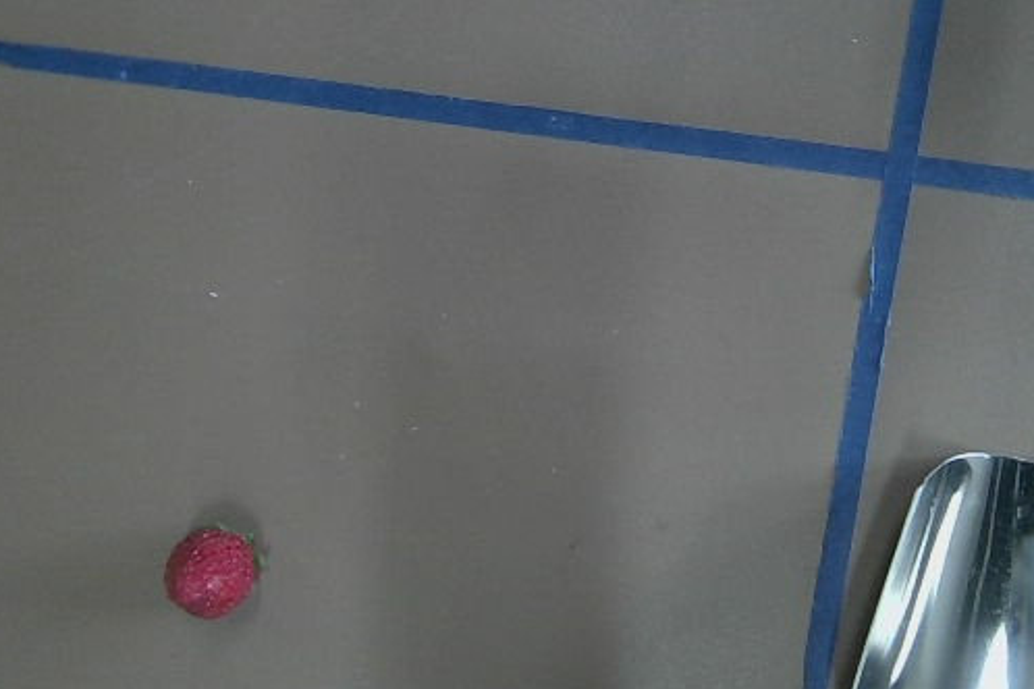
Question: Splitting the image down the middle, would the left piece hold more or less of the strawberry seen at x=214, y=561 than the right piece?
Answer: more

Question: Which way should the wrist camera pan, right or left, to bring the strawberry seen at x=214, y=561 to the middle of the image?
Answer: left

